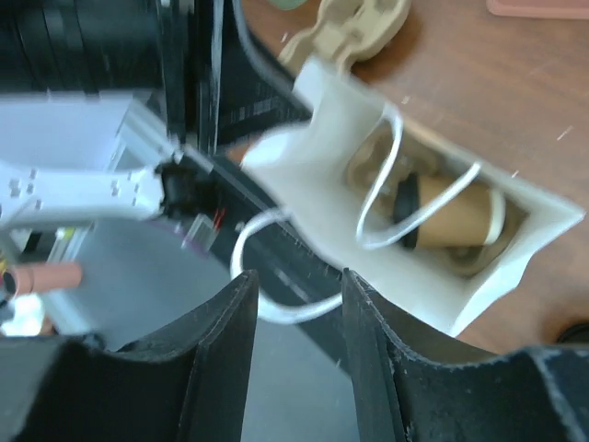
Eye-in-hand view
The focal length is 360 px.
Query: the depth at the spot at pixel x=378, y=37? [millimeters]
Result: Looks like 454 mm.
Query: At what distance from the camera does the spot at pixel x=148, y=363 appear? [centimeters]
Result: It's 5.1 cm away.
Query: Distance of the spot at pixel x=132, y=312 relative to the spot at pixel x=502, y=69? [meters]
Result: Around 0.790 m, point to point.
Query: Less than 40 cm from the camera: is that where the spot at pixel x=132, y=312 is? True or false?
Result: False.
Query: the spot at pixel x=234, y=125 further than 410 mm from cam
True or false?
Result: False.
